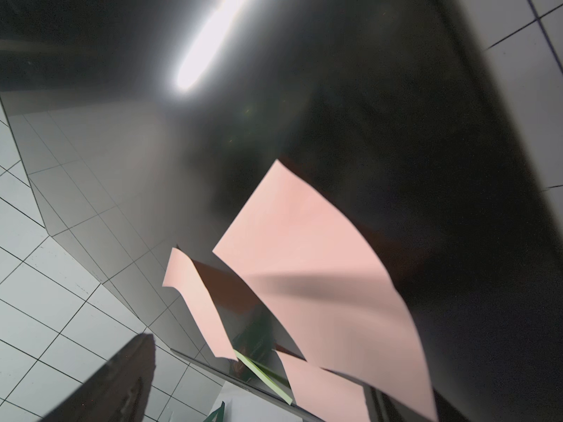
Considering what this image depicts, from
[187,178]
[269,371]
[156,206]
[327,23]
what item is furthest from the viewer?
[269,371]

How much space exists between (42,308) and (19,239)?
0.17 meters

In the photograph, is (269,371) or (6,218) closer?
(269,371)

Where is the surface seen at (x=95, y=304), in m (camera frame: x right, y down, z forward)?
(-0.502, 0.234, 0.586)

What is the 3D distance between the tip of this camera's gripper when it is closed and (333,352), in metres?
0.04

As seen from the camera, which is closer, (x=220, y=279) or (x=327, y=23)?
(x=327, y=23)

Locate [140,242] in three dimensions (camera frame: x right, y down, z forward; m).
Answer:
(-0.112, 0.024, 0.176)

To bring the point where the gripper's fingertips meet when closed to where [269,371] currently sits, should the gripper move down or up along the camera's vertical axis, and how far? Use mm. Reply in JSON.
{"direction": "down", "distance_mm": 81}

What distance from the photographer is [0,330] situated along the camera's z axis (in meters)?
0.47

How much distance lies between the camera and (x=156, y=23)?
63 mm

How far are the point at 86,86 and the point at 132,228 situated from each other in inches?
3.87

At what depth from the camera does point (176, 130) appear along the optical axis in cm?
8.3

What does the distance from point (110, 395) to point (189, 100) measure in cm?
8.3

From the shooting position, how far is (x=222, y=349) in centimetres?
22.3

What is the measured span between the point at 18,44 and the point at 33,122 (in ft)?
0.20

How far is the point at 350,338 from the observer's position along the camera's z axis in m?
0.10

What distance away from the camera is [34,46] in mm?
94

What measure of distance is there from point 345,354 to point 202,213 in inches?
3.58

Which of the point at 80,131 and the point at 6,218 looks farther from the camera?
the point at 6,218

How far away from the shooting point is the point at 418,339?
83 millimetres

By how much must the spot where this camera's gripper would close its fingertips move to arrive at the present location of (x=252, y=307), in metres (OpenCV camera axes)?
(-0.009, 0.004, 0.048)

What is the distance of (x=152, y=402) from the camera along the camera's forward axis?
2.049 ft

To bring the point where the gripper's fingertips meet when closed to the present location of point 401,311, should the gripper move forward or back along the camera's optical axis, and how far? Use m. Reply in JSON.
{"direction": "back", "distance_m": 0.017}

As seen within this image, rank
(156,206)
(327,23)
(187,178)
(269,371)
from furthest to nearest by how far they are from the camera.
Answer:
1. (269,371)
2. (156,206)
3. (187,178)
4. (327,23)

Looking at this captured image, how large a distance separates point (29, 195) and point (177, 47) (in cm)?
79.2

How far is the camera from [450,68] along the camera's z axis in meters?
0.04

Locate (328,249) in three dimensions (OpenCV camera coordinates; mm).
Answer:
(15, 12, 79)
